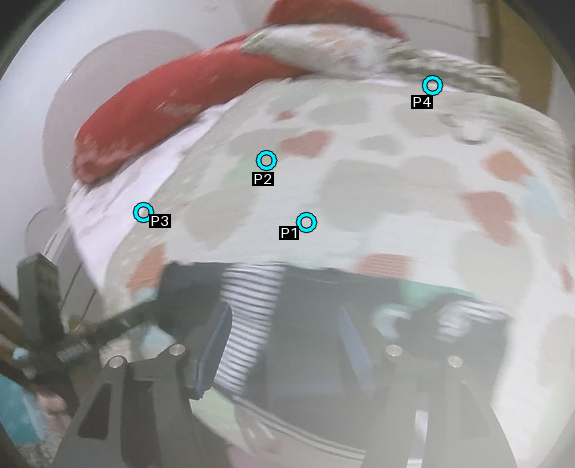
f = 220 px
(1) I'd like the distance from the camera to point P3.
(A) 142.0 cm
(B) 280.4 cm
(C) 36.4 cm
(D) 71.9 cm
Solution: C
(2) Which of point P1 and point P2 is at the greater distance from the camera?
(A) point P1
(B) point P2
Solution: B
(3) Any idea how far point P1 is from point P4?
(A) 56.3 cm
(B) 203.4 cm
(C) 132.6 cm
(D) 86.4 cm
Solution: A
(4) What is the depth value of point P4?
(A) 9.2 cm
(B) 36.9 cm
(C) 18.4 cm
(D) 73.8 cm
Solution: B
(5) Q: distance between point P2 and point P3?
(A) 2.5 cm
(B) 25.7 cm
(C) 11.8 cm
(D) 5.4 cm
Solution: B
